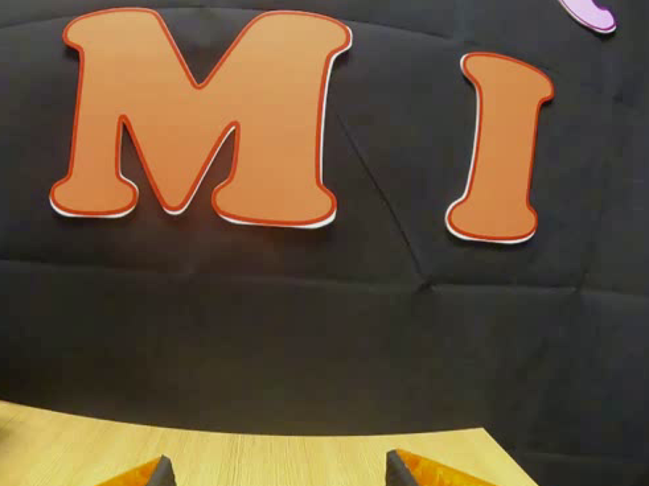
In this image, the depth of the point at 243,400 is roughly 59.9 cm.
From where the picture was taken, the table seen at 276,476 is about 51.7 cm away.
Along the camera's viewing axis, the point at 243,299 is 55.8 cm out.
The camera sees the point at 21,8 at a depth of 41.1 cm.
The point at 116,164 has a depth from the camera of 48.4 cm.
